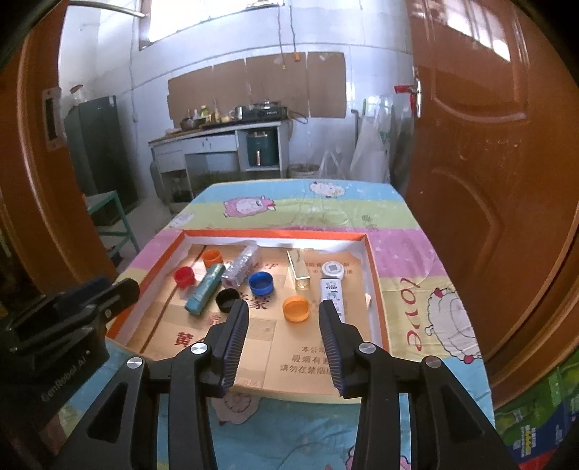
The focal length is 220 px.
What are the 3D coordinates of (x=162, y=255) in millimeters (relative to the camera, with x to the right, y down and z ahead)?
(-187, 12, 303)

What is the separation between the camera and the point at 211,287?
10.65 inches

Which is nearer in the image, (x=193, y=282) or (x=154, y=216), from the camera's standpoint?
(x=193, y=282)

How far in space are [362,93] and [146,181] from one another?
264.2cm

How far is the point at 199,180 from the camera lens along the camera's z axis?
1.902 metres

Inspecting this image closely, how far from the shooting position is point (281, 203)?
486 millimetres

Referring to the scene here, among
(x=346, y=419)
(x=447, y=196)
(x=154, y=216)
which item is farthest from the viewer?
(x=154, y=216)

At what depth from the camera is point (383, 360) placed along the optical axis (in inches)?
2.66

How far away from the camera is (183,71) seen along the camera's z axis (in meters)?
1.578

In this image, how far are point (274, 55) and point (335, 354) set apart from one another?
2.248 meters

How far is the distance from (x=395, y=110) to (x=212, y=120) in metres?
1.668

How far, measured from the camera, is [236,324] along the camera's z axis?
0.314 feet

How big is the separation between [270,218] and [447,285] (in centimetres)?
33.7

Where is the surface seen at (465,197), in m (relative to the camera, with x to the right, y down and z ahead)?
(0.533, -0.150, 0.491)

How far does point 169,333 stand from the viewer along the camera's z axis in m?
0.227

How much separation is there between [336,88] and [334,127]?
377mm

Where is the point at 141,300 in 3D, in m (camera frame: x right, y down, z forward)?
(-0.195, 0.071, 0.251)

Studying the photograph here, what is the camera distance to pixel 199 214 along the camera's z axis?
478mm

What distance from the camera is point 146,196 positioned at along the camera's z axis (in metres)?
2.506

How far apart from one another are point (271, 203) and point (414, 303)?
36.1cm

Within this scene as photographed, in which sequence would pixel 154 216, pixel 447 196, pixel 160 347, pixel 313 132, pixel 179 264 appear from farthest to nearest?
pixel 154 216 > pixel 313 132 > pixel 447 196 > pixel 179 264 > pixel 160 347

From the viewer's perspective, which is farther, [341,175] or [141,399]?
[341,175]

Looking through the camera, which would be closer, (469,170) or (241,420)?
(241,420)
